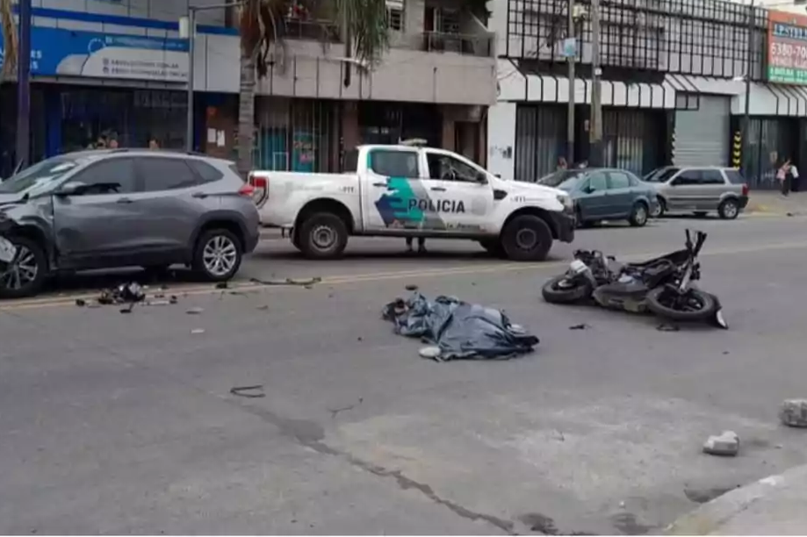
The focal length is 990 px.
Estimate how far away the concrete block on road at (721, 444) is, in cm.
626.6
